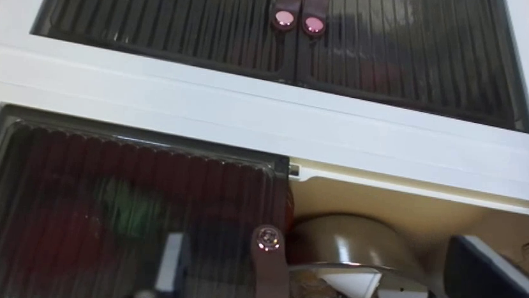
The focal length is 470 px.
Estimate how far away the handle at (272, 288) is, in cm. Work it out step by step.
Actual span ~ 1.9 cm
Edge pixels: (255, 287), (289, 289)
Span in pixels = sqrt((289 - 255)**2 + (289 - 287)**2) = 34 px
Distance from the camera = focal length * actual span / span in pixels = 470 * 1.9 / 34 = 26.3 cm
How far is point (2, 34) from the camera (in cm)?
32.6
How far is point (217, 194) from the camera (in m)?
0.309
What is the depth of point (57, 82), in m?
0.318
